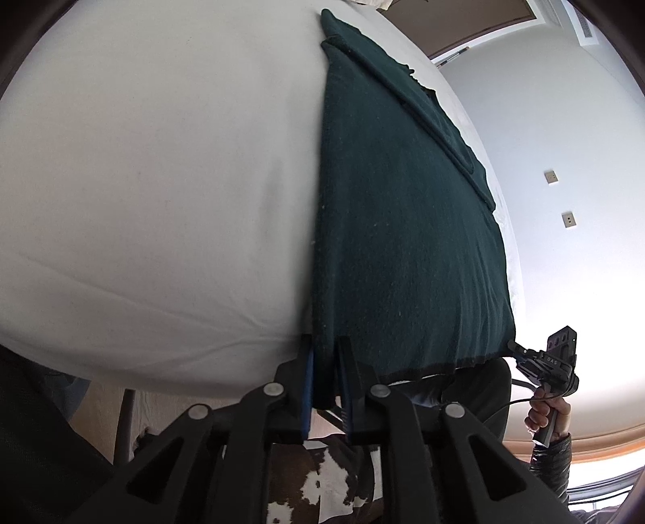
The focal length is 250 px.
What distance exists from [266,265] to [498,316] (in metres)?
0.361

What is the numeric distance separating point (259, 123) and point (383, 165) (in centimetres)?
10.0

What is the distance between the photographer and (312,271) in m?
0.116

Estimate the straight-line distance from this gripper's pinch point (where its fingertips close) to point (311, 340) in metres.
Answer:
0.020

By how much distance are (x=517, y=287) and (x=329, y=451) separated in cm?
66.0

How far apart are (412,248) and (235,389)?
0.469 ft

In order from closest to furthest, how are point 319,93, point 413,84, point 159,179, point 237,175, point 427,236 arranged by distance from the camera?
1. point 159,179
2. point 237,175
3. point 319,93
4. point 427,236
5. point 413,84

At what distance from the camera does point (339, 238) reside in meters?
0.127

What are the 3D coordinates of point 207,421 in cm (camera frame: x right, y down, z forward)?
(-3.5, 4.3, 6.0)

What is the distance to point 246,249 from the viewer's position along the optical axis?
95mm

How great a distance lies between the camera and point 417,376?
0.163 m

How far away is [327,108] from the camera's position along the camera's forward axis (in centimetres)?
14.6

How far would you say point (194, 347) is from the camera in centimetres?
8.1

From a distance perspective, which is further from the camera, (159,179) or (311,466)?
(311,466)

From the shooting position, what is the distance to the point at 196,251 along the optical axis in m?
0.082

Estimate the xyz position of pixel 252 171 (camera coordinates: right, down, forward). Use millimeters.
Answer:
(-32, -50, 103)

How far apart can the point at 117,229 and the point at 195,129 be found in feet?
0.189

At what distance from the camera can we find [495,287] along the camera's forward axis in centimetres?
31.9

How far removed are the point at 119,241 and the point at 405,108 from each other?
32.5cm

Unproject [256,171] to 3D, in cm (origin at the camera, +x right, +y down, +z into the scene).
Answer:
(-3.1, -5.0, 10.4)

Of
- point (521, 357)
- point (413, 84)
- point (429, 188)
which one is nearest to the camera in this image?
point (429, 188)

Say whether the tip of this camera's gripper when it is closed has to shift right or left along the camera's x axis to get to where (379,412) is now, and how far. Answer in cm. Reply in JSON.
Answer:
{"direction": "right", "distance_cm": 1.8}

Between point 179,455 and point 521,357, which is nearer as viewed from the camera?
point 179,455

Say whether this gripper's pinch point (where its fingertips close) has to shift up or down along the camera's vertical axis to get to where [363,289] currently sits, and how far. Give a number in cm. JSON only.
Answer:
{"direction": "up", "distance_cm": 2.9}

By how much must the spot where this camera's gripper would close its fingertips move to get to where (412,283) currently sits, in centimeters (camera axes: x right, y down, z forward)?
(6.1, -3.2, 3.0)

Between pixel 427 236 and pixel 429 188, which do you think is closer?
pixel 427 236

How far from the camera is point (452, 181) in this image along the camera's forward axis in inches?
11.24
